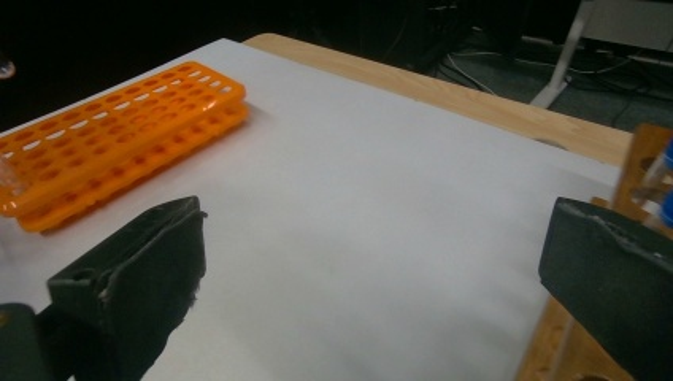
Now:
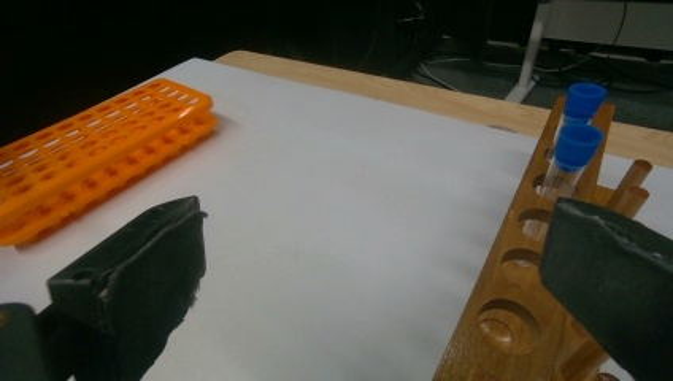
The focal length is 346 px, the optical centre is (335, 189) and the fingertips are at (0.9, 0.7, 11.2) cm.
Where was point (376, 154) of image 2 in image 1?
[416, 163]
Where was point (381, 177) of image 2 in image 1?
[421, 188]
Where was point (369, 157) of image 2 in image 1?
[407, 166]
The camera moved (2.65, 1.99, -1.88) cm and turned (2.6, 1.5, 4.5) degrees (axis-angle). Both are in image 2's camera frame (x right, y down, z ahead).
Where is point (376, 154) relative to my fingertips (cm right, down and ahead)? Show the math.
Match in image 1: (416, 163)
Lens distortion: small
Corrected for the turn = (416, 163) rotated by (-2.6, -1.5, -4.5) degrees = (405, 173)
Parallax in x = 405 - 376 = 29 px
Pixels from centre = 405 - 335 = 70 px
Depth = (focal length · move right - pixels from centre · move ahead) / parallax = (346 · 2.65 - 70 · (-1.88)) / 29 = (916.9 - (-131.6)) / 29 = 1048.5 / 29 = 36.2 cm
Right of the camera = (x - centre x) · depth / focal length = (376 - 335) · 36.2 / 346 = 4.3 cm
Down from the camera = (y - centre y) · depth / focal length = (154 - 189) · 36.2 / 346 = -3.7 cm
Offset = (right, down, depth) - fingertips = (4.3, -3.7, 36.2) - (0.9, 0.7, 11.2) = (3.4, -4.4, 25.0) cm
Between the fingers? no
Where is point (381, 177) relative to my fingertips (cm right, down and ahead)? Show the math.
Match in image 1: (421, 188)
Lens distortion: small
Corrected for the turn = (421, 188) rotated by (-2.6, -1.5, -4.5) degrees = (412, 197)
Parallax in x = 412 - 381 = 31 px
Pixels from centre = 412 - 335 = 77 px
Depth = (focal length · move right - pixels from centre · move ahead) / parallax = (346 · 2.65 - 77 · (-1.88)) / 31 = (916.9 - (-144.76)) / 31 = 1061.66 / 31 = 34.2 cm
Right of the camera = (x - centre x) · depth / focal length = (381 - 335) · 34.2 / 346 = 4.5 cm
Down from the camera = (y - centre y) · depth / focal length = (177 - 189) · 34.2 / 346 = -1.2 cm
Offset = (right, down, depth) - fingertips = (4.5, -1.2, 34.2) - (0.9, 0.7, 11.2) = (3.6, -1.9, 23.0) cm
Between the fingers? no
